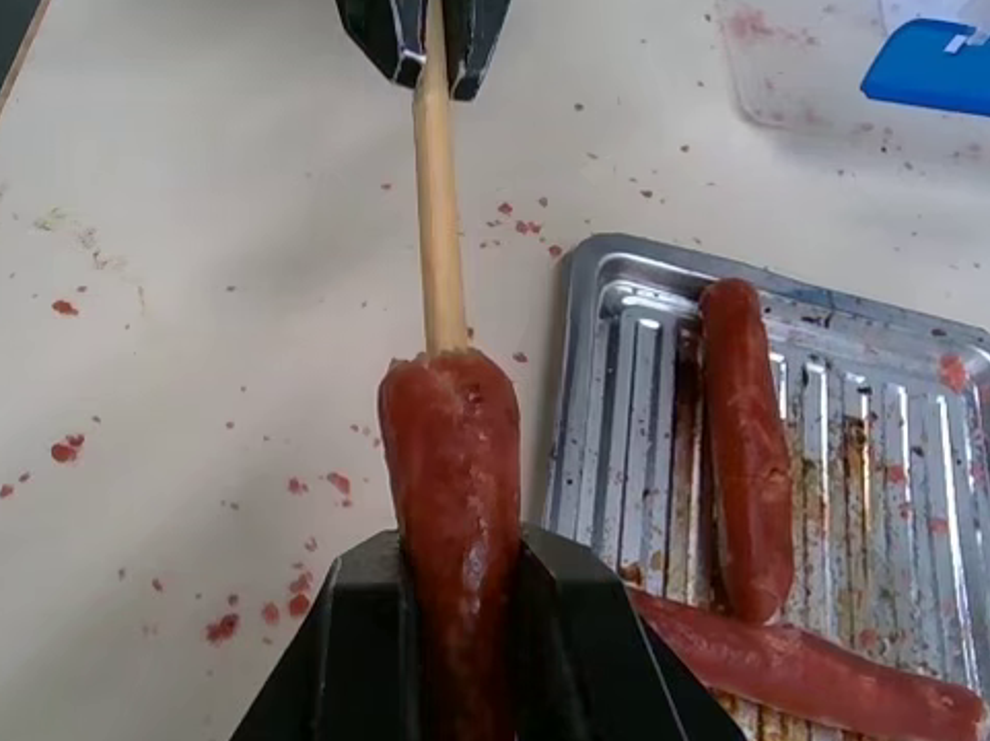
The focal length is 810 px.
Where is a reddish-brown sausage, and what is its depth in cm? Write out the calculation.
Position in the image: (781, 667)
Opposite edges: (790, 714), (816, 636)
Apparent span = √((816 − 790)² + (714 − 636)²) = 82 px
Physical span ≈ 1.9 cm
Depth = focal length × physical span / apparent span = 810 × 1.9 / 82 = 18.8 cm
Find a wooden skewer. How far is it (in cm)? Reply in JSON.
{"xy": [433, 108], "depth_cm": 10.9}
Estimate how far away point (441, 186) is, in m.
0.105
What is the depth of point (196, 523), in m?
0.183
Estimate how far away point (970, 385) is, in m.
0.237
